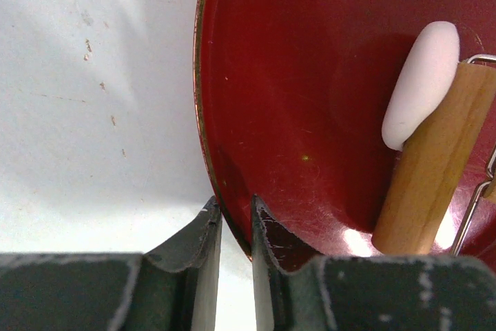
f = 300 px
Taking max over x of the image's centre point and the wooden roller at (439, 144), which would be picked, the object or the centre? The object.
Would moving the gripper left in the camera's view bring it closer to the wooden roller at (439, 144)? No.
